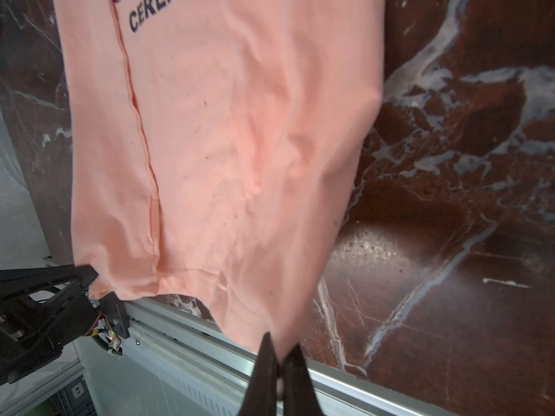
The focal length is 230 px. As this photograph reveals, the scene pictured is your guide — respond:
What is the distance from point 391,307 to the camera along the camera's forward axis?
14.5 centimetres

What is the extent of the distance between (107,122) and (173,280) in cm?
17.3

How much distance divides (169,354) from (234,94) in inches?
12.80

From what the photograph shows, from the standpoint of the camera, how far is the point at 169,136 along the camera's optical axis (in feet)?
0.712

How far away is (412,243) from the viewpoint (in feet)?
0.427

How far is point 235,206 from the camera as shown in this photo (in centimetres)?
19.0

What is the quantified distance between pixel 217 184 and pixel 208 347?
0.606 ft

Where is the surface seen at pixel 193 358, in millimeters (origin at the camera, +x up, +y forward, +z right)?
(-176, 292, -105)

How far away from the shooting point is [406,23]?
11.0 centimetres

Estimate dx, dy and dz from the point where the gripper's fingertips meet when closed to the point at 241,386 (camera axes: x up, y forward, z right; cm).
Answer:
(-12.7, 15.6, -3.8)

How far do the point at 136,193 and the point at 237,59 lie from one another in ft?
0.573

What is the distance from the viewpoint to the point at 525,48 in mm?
92

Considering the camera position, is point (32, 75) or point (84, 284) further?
point (32, 75)

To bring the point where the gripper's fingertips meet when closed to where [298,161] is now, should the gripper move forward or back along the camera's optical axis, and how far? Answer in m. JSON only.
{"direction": "forward", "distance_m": 0.049}

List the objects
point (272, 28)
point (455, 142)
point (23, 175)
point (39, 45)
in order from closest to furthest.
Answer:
point (455, 142) < point (272, 28) < point (39, 45) < point (23, 175)

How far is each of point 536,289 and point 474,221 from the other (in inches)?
1.47

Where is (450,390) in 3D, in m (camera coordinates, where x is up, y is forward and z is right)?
(-0.101, 0.137, 0.102)

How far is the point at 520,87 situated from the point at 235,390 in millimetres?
313

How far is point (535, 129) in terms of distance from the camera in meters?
0.096

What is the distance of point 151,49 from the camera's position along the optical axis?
0.661 feet

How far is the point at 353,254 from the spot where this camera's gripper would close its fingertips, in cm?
7.8

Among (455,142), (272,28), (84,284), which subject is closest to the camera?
(455,142)

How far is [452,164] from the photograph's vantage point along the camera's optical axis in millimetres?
113

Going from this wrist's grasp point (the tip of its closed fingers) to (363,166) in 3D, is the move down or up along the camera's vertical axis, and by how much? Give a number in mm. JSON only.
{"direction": "up", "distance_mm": 73}

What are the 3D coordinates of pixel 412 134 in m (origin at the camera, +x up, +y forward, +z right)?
(0.035, 0.118, 0.068)

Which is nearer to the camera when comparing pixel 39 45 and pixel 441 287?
pixel 441 287

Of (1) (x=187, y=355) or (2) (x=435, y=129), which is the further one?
(1) (x=187, y=355)
